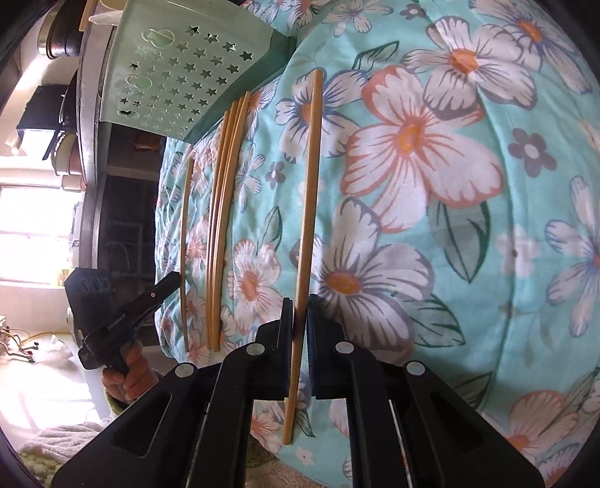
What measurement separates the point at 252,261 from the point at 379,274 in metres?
0.09

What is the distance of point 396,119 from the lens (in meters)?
0.08

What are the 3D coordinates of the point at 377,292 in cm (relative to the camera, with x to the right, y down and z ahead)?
(3.4, 1.9, 9.2)

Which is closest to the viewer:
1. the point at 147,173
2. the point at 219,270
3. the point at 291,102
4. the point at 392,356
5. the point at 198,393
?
the point at 198,393

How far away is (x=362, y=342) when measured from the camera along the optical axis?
9.7cm

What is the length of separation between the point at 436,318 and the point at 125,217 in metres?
1.72

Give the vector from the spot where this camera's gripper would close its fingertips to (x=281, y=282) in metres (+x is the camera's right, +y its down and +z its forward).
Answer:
(-0.011, -0.016, 0.008)

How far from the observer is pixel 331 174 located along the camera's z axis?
110 mm

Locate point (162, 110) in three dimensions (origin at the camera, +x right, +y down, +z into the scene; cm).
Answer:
(-14.5, -14.8, 18.4)

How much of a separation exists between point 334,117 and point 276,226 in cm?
7.3

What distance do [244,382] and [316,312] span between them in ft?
0.16

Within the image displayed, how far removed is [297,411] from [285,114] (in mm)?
193

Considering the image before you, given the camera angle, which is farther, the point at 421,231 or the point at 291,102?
the point at 291,102

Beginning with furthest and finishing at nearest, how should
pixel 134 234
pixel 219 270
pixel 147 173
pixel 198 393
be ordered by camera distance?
pixel 134 234 > pixel 147 173 > pixel 219 270 > pixel 198 393

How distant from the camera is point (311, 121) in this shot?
0.11m

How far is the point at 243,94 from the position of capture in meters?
0.17

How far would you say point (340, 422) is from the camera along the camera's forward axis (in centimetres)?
9.9

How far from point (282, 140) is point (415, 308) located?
0.392ft

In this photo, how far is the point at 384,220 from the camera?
89mm

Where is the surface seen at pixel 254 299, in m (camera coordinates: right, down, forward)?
(-0.030, 0.036, 0.156)

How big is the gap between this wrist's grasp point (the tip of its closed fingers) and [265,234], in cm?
5.3

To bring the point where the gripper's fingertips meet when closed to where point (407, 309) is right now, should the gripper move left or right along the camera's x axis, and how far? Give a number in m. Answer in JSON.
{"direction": "right", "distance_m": 0.042}

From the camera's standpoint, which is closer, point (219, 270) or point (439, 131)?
point (439, 131)

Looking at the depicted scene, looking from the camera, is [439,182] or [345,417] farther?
[345,417]

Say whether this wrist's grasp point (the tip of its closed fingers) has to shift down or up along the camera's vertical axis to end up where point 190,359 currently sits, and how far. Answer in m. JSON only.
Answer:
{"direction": "down", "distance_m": 0.101}

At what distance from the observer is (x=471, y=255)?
62mm

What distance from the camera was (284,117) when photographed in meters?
0.13
